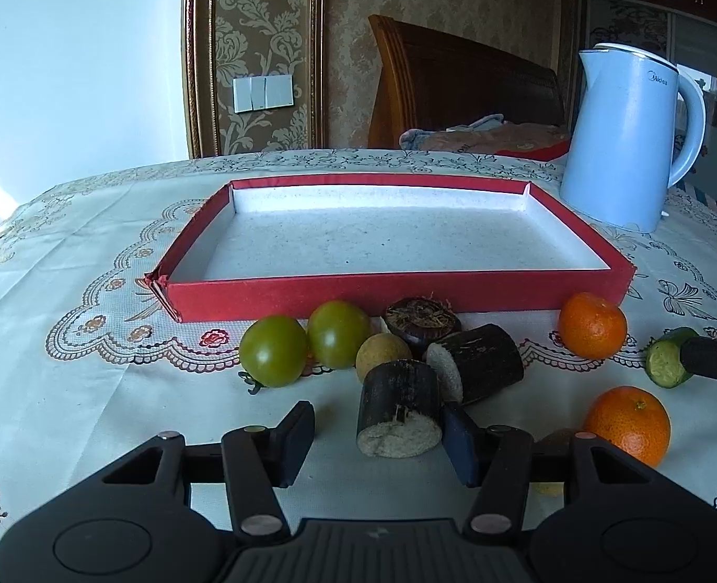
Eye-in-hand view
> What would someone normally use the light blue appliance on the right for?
It is a kettle, normally used for boiling water.
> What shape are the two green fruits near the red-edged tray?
They are round, roughly like balls.
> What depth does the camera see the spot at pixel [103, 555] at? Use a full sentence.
The spot at pixel [103, 555] is at a depth of 4cm.
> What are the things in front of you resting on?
A table with a patterned white tablecloth
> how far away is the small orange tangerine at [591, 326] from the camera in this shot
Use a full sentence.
From where the picture was taken, the small orange tangerine at [591, 326] is about 19cm away.
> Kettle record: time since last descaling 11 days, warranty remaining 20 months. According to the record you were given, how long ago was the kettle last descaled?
11 days ago
